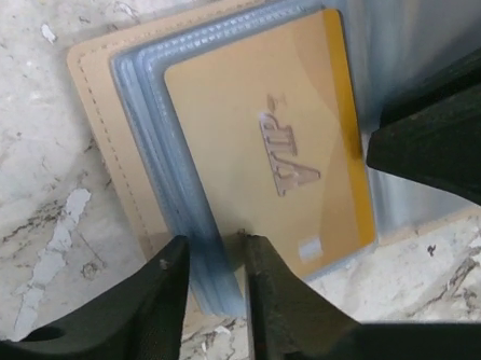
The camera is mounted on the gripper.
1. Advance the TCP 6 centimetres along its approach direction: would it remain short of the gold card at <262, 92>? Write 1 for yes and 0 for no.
0
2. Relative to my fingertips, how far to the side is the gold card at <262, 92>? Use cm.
1.4 centimetres right
